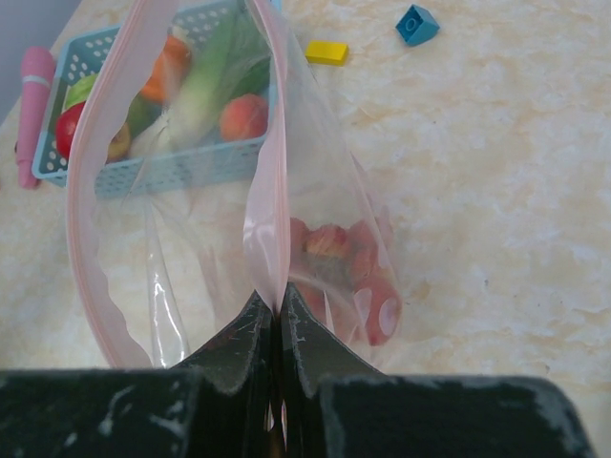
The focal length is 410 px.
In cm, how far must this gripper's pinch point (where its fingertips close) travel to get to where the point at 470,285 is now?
28.8

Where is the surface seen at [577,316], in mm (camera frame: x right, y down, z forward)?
(231, 74, 357)

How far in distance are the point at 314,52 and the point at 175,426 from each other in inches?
21.10

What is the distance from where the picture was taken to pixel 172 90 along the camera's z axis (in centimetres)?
48.2

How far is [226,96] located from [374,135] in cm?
17.7

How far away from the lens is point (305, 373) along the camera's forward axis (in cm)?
7.1

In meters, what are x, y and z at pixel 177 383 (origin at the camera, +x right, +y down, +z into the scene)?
(-0.010, 0.012, 0.032)

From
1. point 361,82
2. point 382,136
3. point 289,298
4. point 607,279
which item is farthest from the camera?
point 361,82

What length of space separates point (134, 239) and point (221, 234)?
0.373 feet

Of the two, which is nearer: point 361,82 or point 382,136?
point 382,136

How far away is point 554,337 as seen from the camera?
1.165 feet

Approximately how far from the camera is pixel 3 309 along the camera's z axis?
19.80 inches

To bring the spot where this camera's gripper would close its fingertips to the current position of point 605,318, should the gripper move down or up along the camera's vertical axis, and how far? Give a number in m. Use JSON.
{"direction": "down", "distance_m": 0.053}

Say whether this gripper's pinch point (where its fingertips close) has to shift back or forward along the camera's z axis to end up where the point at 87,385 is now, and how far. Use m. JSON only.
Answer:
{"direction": "back", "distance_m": 0.117}

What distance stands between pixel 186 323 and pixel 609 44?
0.532m

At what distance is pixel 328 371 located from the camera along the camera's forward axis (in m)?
0.074

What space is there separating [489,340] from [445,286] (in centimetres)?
5.8

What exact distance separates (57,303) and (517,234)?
20.32 inches

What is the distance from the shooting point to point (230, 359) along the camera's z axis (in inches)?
3.10

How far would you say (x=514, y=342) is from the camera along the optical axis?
0.361 m

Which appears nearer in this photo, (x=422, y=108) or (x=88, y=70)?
(x=422, y=108)

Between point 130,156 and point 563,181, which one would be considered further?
point 130,156

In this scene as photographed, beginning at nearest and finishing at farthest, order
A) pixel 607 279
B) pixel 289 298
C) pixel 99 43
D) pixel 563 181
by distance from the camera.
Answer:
pixel 289 298
pixel 607 279
pixel 563 181
pixel 99 43

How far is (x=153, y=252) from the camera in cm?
47.1

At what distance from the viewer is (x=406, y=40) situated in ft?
1.602

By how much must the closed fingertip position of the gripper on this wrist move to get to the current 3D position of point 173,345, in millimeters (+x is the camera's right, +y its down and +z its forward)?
(-131, 103, 283)

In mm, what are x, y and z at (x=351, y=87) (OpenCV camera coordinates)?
(55, -169, 496)
